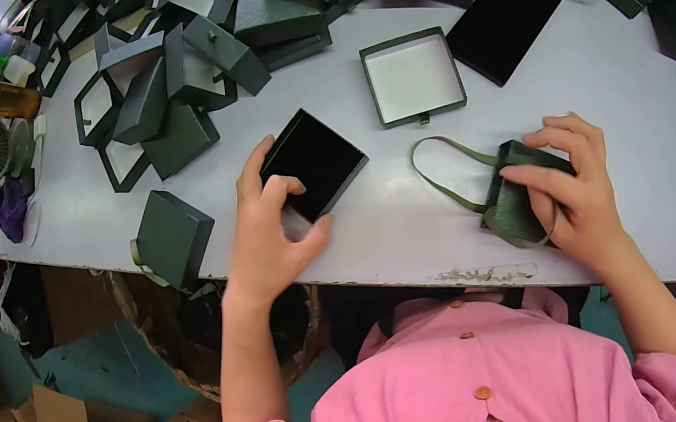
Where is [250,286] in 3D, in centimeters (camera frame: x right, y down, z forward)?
(-8.8, 7.3, 32.3)

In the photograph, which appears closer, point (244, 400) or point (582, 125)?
point (582, 125)

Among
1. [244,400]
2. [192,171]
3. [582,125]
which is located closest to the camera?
[582,125]

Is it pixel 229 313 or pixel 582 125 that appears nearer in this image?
pixel 582 125

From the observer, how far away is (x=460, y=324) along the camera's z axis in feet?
0.976

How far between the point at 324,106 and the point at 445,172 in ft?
0.504

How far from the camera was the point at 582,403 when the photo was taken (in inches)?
6.17

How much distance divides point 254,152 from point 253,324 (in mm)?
175

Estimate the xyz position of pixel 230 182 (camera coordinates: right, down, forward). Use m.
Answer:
(-0.130, -0.036, 0.393)

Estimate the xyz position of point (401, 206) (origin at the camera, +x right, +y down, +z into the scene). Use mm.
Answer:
(67, -5, 353)

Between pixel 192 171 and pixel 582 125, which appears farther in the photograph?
pixel 192 171

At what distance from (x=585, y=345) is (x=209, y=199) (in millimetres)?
429

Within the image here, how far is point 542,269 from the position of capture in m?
0.321

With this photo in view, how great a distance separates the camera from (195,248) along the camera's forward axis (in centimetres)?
38.8

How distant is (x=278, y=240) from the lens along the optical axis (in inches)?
12.47

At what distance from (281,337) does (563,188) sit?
93.1cm

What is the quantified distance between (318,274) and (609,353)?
305 millimetres

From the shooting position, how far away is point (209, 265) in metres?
0.407

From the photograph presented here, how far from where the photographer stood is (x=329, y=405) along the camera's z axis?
0.817 ft

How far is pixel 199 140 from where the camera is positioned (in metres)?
0.367

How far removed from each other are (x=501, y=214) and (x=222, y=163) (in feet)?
1.048

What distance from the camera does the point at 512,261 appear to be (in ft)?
1.080

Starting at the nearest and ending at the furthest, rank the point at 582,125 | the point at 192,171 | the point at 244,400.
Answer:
the point at 582,125 < the point at 244,400 < the point at 192,171
